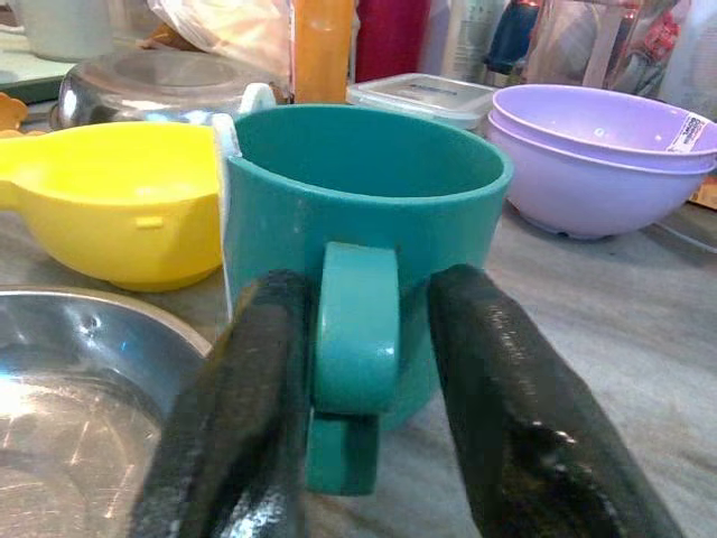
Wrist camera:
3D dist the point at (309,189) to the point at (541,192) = 21.2 centimetres.
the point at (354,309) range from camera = 8.3 centimetres.
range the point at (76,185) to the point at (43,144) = 2.3 centimetres.
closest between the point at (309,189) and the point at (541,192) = The point at (309,189).
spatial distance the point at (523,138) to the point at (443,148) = 11.9 centimetres.
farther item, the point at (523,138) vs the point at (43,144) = The point at (523,138).
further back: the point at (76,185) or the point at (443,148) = The point at (76,185).
